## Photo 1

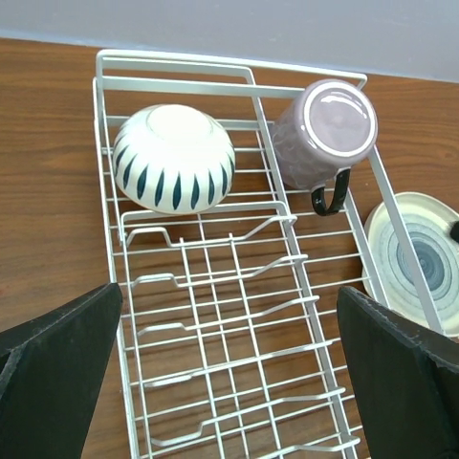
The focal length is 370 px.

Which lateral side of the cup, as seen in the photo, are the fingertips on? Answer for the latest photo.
left
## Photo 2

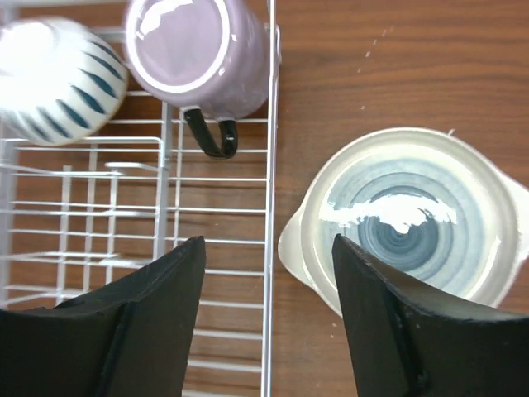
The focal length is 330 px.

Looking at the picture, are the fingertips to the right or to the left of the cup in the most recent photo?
right
